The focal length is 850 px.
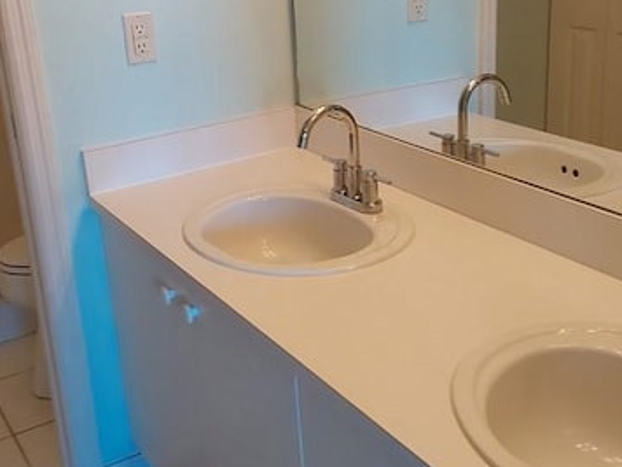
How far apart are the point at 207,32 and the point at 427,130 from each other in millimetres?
570

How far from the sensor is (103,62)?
1830 mm

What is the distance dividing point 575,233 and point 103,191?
104cm

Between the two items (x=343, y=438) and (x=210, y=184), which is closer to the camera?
(x=343, y=438)

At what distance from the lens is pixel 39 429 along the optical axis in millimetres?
2413

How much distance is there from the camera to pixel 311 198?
1.82m

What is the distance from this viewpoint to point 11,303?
9.07 ft

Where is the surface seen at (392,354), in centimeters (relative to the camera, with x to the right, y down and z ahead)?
(11, 16, 117)

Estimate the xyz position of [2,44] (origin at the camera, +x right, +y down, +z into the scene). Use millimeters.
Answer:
(-634, -388, 1719)

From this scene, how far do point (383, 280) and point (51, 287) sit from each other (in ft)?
2.91

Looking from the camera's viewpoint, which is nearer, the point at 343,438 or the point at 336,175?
the point at 343,438

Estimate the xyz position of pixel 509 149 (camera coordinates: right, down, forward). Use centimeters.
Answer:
(38, -16, 159)

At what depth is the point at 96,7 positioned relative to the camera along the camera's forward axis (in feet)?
5.85

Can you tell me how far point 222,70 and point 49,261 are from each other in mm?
591

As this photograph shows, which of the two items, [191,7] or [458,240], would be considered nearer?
[458,240]

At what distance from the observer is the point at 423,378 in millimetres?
1110

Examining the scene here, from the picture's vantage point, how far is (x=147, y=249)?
1641 mm

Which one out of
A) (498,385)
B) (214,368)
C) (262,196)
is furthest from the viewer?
(262,196)

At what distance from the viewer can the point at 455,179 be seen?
1.68m

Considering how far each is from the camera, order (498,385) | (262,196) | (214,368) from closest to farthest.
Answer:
(498,385) < (214,368) < (262,196)

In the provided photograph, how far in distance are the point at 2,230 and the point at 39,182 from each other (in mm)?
1623

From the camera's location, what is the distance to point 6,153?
3.29 metres

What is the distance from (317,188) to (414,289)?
55cm
